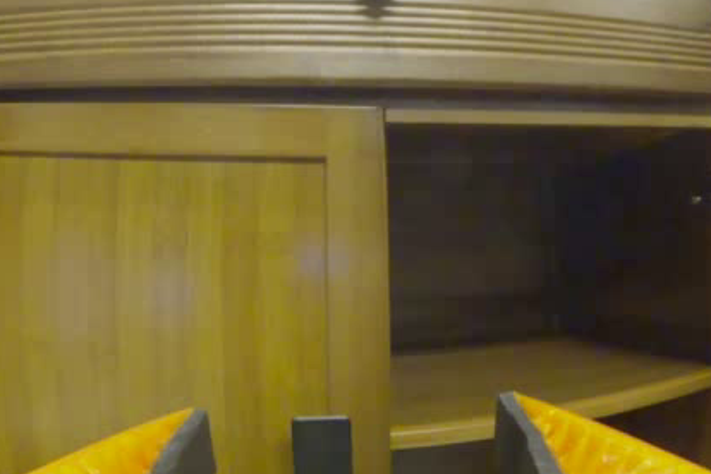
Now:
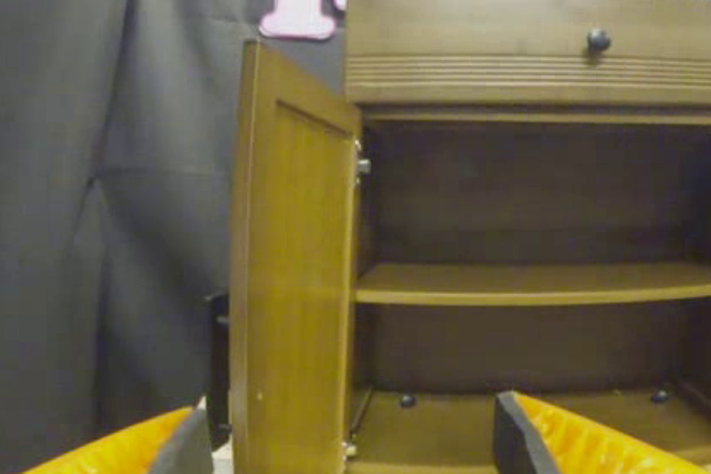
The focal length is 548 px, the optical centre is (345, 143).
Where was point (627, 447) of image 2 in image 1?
on the gripper
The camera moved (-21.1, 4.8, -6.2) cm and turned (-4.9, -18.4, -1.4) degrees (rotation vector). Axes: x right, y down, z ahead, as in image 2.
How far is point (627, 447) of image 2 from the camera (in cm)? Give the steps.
Same point in image 1: it moves with the camera, so can't triangulate
Depth: about 8.4 cm
